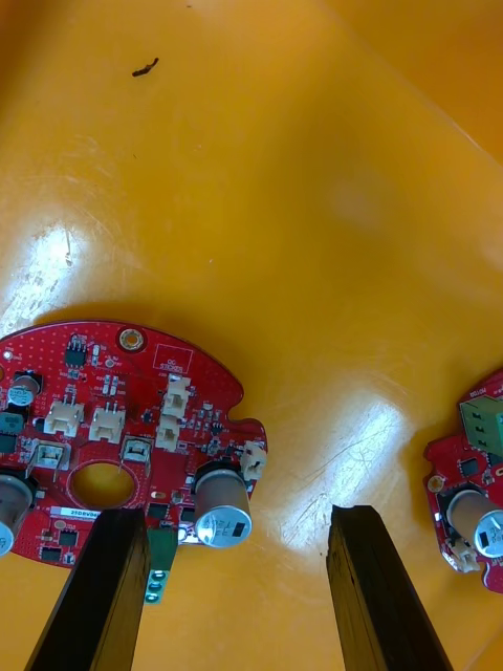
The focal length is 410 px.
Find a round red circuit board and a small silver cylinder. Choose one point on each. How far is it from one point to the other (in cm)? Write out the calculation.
Round red circuit board: at (78, 371), depth ≈ 10.8 cm
Small silver cylinder: at (222, 511), depth ≈ 11.1 cm
Offset in the image plane ≈ 5.4 cm
Depth offset = 11.1 − 10.8 = 0.3 cm
Straight-line distance = √(offset in the image plane² + depth offset²) = √(5.4² + 0.3²) = 5.4 cm
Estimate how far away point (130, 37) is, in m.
0.103
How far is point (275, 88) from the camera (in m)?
0.111
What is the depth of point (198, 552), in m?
0.142
